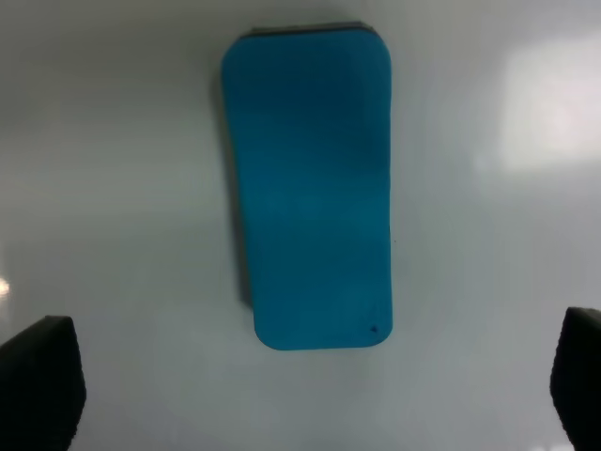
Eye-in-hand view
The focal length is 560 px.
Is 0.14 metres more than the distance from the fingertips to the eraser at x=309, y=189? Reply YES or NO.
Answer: YES
